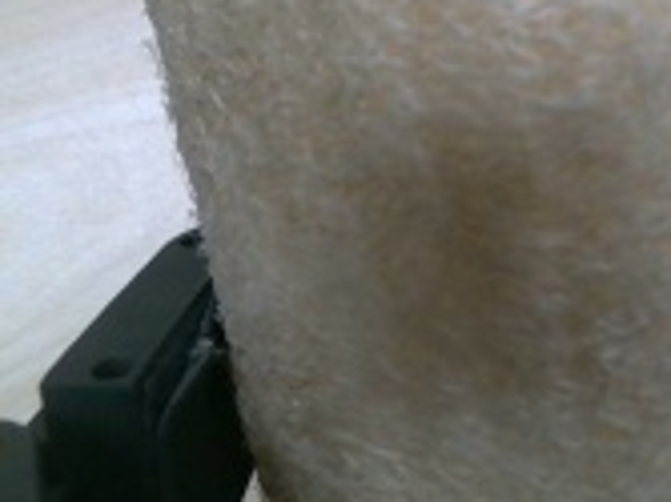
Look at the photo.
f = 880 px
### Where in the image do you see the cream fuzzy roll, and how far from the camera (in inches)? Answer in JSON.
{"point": [560, 218], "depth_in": 2.1}

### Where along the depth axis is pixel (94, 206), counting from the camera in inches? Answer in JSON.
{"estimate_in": 7.7}

